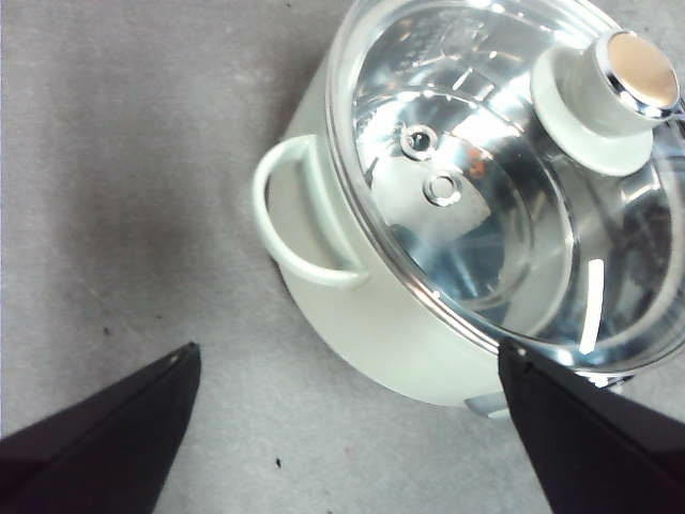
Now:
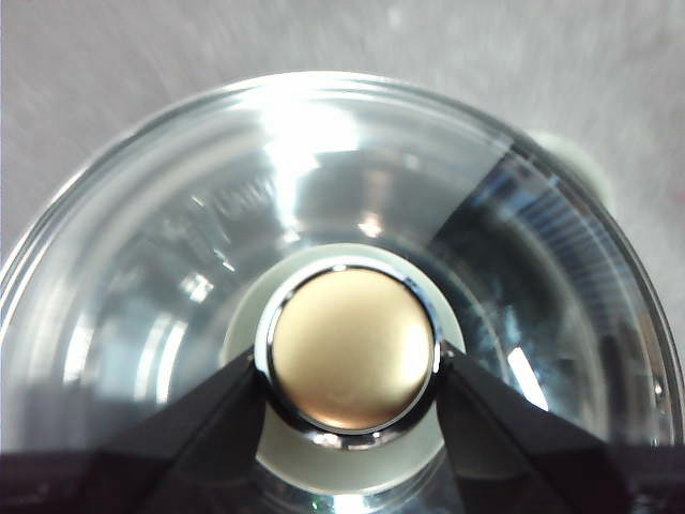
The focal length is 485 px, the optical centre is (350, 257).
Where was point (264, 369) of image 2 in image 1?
moved
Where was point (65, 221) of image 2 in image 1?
out of view
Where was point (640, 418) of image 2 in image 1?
out of view
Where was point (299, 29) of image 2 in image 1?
out of view
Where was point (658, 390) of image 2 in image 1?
out of view
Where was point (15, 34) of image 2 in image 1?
out of view
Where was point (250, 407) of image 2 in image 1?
on the gripper
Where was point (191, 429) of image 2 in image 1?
on the gripper
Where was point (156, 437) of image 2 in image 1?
on the gripper
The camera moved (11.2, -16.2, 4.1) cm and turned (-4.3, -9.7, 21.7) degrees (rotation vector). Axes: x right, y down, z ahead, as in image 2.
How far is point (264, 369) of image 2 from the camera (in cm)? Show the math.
Same point in image 1: it moved, so can't triangulate
Depth by eye ~ 10.8 cm
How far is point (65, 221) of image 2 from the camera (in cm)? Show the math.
Same point in image 1: out of view, so can't triangulate
Depth by eye ~ 16.3 cm
